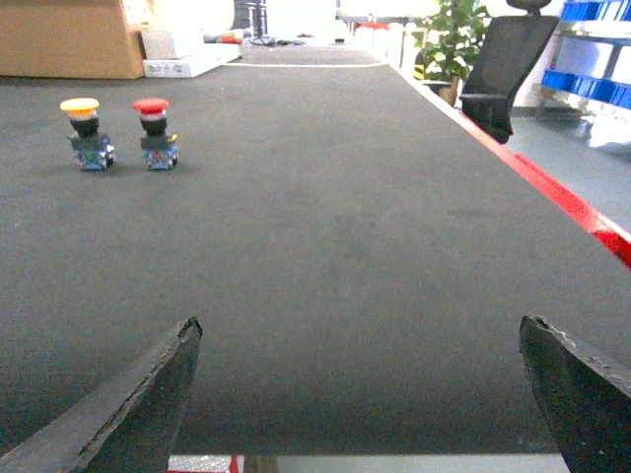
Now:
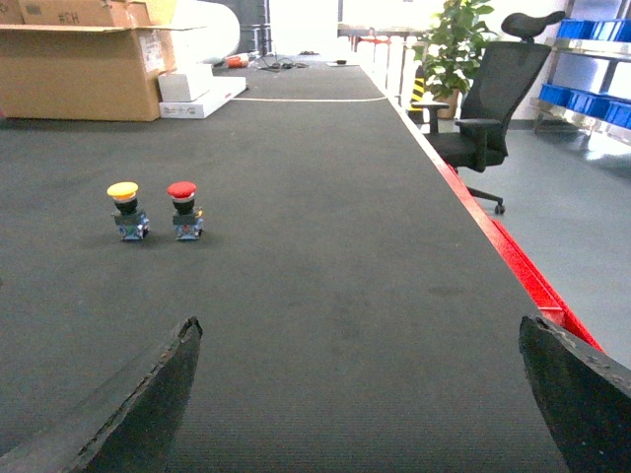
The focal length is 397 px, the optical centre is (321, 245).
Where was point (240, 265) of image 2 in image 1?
[219, 191]
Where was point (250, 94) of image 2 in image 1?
[244, 61]
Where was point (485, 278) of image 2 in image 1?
[515, 202]
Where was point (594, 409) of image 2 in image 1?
on the gripper
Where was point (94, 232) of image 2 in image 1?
[49, 163]
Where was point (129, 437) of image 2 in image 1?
on the gripper
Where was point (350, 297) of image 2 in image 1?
[353, 218]
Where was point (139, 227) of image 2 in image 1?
[102, 153]
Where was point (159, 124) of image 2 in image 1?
[142, 82]
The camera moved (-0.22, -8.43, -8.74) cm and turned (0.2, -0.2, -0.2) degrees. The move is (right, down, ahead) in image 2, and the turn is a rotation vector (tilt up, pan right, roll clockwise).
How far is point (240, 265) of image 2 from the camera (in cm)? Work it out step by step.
In image 1: (219, 191)
Lens distortion: small
Without the rotation = (219, 191) rotated by (-0.2, 0.2, 0.2) degrees = (221, 192)
Parallax in y = 192 - 265 = -73 px
Pixels from centre = 192 - 245 = -53 px
Depth = (focal length × move down - pixels from centre × move ahead) / parallax = (397 × (-8.43) - (-53) × (-8.74)) / (-73) = (-3346.71 - 463.22) / (-73) = -3809.93 / (-73) = 52.2 cm
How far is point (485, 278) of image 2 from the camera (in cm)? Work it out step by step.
In image 1: (515, 202)
Lens distortion: small
Without the rotation = (515, 202) rotated by (-0.2, 0.2, 0.2) degrees = (517, 204)
Parallax in y = 204 - 278 = -74 px
Pixels from centre = 204 - 245 = -41 px
Depth = (focal length × move down - pixels from centre × move ahead) / parallax = (397 × (-8.43) - (-41) × (-8.74)) / (-74) = (-3346.71 - 358.34) / (-74) = -3705.05 / (-74) = 50.1 cm
